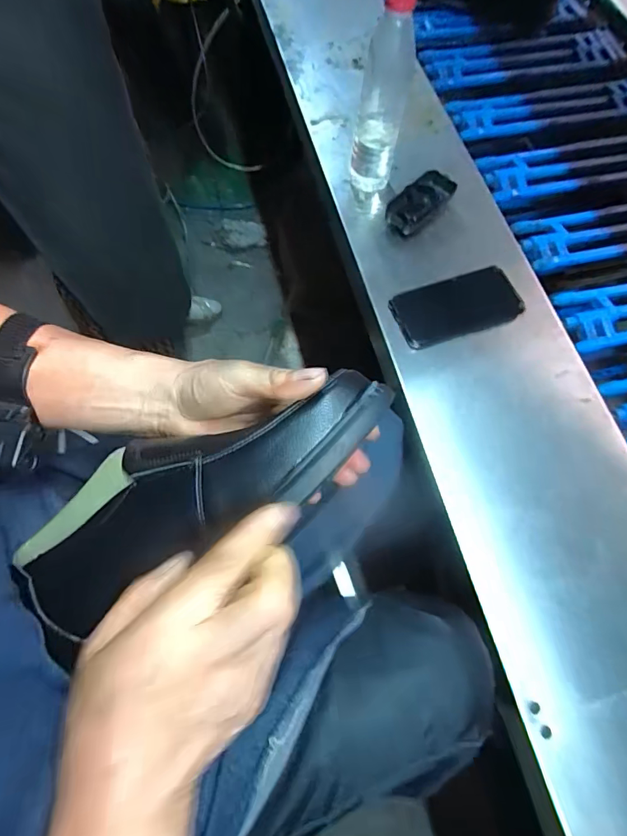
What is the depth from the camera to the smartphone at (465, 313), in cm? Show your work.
Edges: (397, 324), (515, 289)
True span parallel to the image plane ≈ 16.0 cm
Apparent span = √((515 − 397)² + (324 − 289)²) = 123 px
Focal length ≈ 430 px
Depth = focal length × true span ÷ apparent span = 430 × 16.0 ÷ 123 = 55.9 cm
